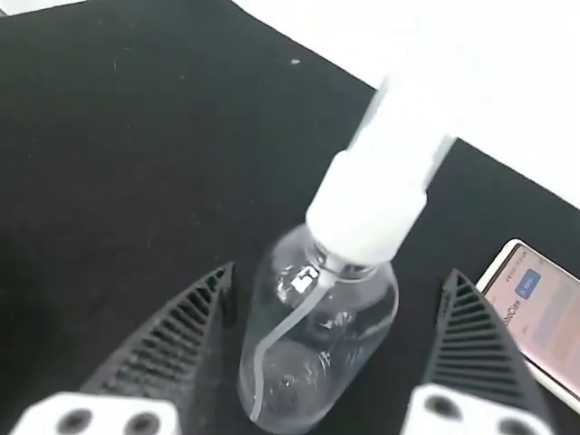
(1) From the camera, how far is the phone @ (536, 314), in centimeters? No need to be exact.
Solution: 21 cm
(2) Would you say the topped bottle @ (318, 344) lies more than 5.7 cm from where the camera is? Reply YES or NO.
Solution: YES
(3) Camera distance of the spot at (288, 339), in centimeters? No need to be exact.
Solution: 11 cm
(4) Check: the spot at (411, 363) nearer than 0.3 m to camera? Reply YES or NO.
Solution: YES
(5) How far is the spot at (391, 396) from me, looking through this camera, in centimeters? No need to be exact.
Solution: 18 cm
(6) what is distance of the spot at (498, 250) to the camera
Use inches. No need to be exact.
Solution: 10 in
